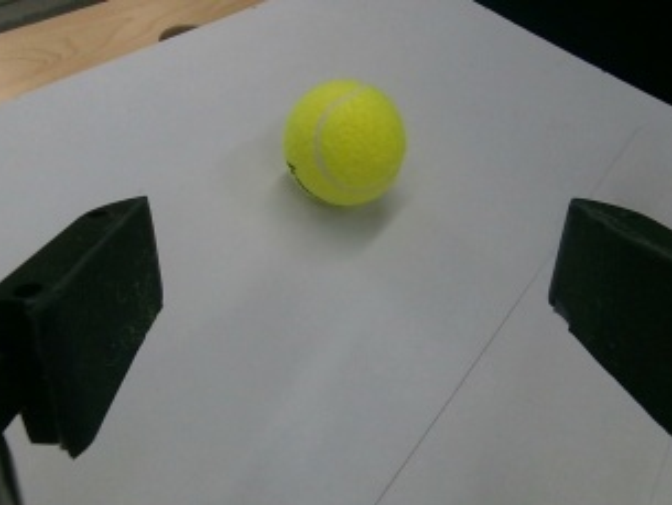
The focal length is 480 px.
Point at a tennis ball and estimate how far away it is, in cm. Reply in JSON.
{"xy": [344, 129], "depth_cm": 23.1}
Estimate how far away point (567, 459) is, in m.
0.212
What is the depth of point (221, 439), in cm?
19.1
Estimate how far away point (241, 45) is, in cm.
36.3
